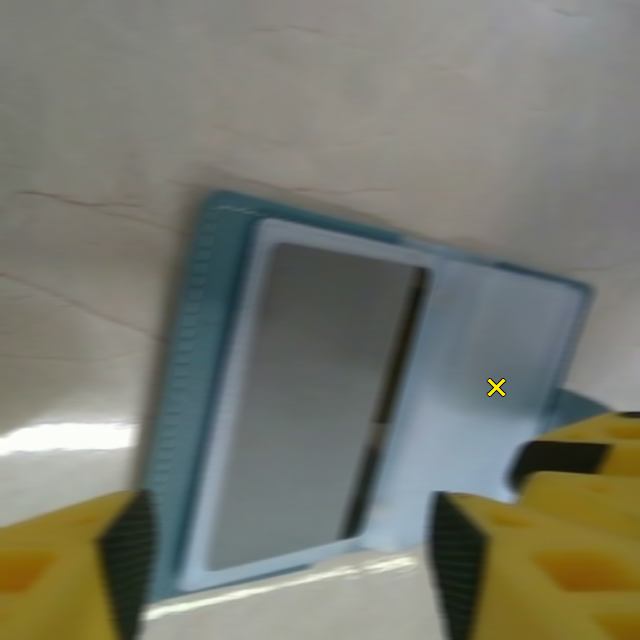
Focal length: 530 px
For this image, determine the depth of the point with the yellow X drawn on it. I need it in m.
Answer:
0.176 m
